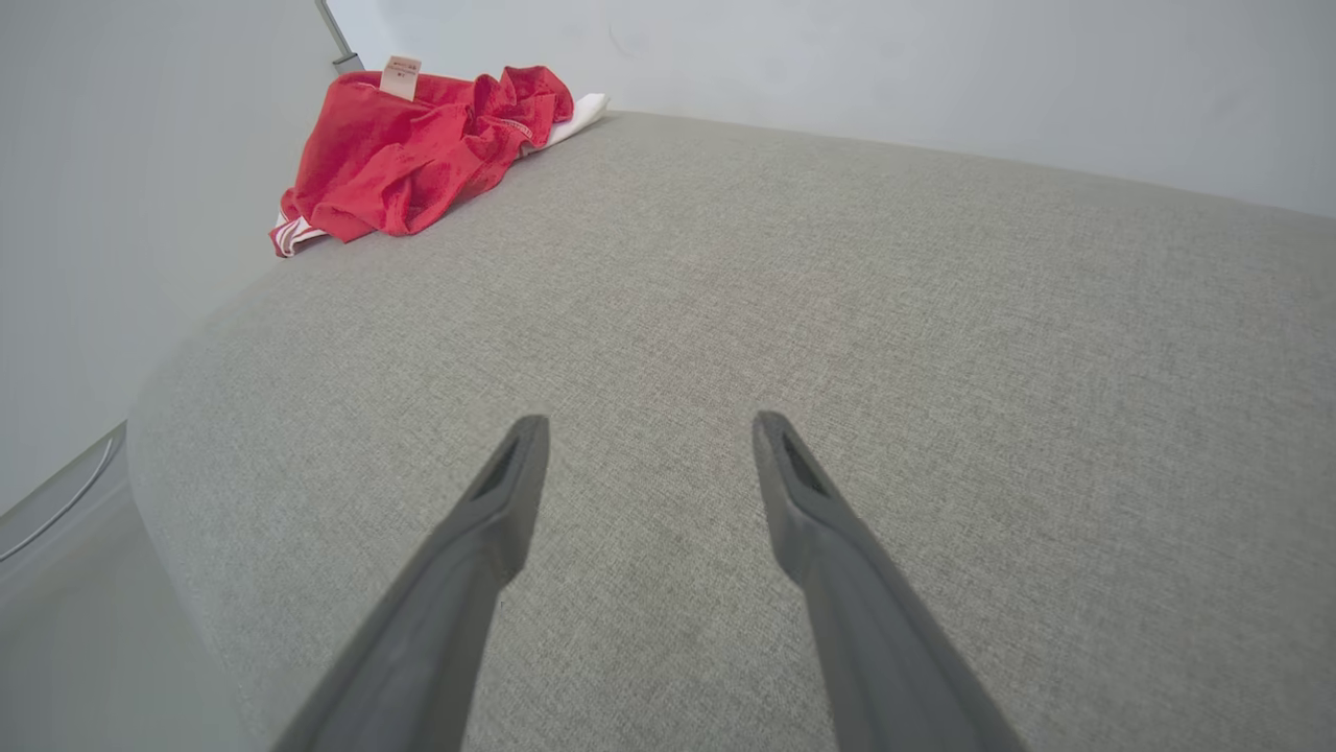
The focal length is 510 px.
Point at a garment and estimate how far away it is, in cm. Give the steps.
Location: (401, 155)
Endpoints: (299, 168), (572, 117)
Size in pixels = √((572 - 299)² + (168 - 117)²) = 278 px
Real size ≈ 22.6 cm
Distance from the camera = focal length × real size / size in pixels = 510 × 22.6 / 278 = 41.5 cm
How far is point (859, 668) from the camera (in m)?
0.062
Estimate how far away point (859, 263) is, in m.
0.244
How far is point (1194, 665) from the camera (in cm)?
12.1
